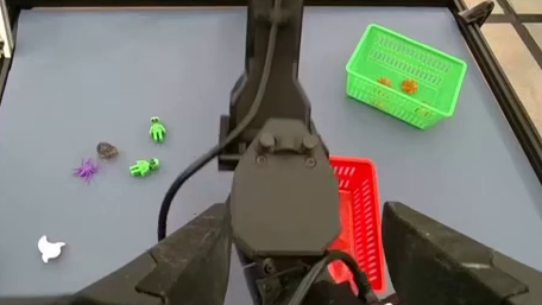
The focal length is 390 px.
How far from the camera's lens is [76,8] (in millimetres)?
613

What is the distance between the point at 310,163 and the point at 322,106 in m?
0.360

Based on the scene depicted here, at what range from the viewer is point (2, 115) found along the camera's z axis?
1.629 ft

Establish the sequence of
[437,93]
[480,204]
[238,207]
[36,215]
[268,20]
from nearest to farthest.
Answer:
[238,207] < [268,20] < [36,215] < [480,204] < [437,93]

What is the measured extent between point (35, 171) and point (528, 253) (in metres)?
0.615

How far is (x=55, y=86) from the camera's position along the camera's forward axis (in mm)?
529

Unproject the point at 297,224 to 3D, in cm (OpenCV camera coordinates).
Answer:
(1.4, 3.8, 20.0)

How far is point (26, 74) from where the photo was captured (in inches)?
21.06

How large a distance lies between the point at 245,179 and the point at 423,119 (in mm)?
406

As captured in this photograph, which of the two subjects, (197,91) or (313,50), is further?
(313,50)

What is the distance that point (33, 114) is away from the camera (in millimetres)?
503

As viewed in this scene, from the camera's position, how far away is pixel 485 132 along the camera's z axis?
1.881ft

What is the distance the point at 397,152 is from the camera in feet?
1.760

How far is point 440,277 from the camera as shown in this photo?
0.077 metres

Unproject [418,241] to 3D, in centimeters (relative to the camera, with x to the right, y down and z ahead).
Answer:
(3.2, 2.0, 8.4)

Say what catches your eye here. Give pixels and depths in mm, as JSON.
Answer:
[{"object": "purple spider", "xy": [84, 169], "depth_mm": 467}]

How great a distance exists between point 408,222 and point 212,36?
22.53 inches

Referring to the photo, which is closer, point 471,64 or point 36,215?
point 36,215
